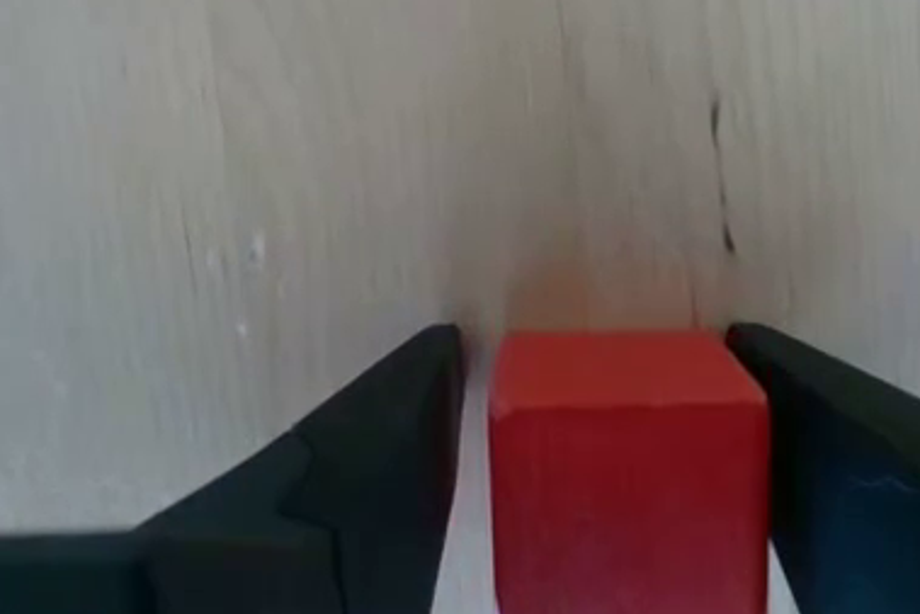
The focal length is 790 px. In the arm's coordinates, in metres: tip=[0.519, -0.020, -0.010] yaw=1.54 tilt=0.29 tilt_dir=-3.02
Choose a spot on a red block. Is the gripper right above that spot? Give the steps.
Red block: pixel (627, 411)
Going straight down, the gripper lands at: (610, 358)
Offset right in the image ≈ 0.000 m
Offset up in the image ≈ 0.002 m
Image right, in the arm's axes = (cos(yaw), sin(yaw)) = (cos(1.54), sin(1.54)) = (0.031, 1.000)
Image up, in the arm's axes = (-sin(yaw), cos(yaw)) = (-1.000, 0.031)
Move = offset right × image right + offset up × image up = 0.000 × (0.031, 1.000) + 0.002 × (-1.000, 0.031) = (-0.002, 0.000) m
New position = tip + move = (0.519, -0.020) + (-0.002, 0.000) = (0.517, -0.020) m
Length of the move = √((-0.002)² + 0.000²) = 0.002 m
Lined up (within 0.02 m)? 0.002 < 0.02, so yes
